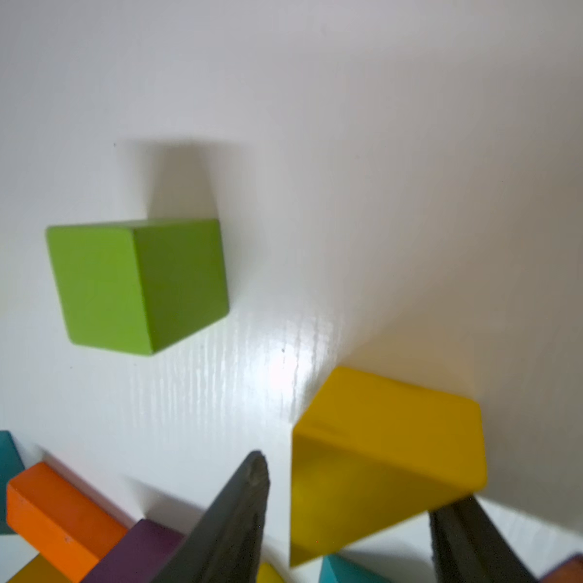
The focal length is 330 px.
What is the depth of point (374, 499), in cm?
7.2
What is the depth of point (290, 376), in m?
0.107
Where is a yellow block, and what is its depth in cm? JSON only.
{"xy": [387, 440], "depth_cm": 7.5}
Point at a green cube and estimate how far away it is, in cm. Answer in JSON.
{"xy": [141, 282], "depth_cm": 8.2}
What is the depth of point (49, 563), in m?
0.168
